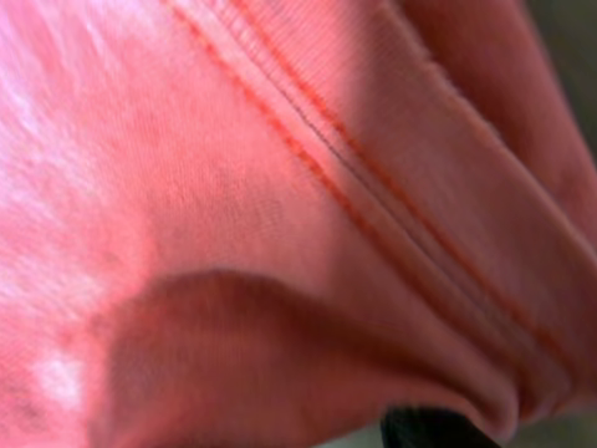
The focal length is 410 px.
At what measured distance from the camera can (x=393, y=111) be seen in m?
0.098

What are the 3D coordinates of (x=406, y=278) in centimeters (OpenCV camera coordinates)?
(2.8, 1.4, 10.3)

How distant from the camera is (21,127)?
107 millimetres

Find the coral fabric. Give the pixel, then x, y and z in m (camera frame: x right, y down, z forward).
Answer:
[239, 213], at (-0.015, -0.003, 0.105)

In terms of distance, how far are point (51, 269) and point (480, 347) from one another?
0.115 metres

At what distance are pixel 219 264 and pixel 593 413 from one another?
10.9 cm

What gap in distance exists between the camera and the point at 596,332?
0.099 meters

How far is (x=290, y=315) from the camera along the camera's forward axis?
0.105 m

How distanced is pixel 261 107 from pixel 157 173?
3.2 cm

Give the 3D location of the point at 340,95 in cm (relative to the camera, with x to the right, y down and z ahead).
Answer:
(1.0, -3.2, 9.9)

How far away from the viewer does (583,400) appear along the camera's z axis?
10.2 cm

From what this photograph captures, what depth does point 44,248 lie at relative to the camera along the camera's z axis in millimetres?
111

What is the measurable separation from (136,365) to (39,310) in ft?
0.097

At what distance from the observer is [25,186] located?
10.9cm

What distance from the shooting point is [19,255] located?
0.364 ft
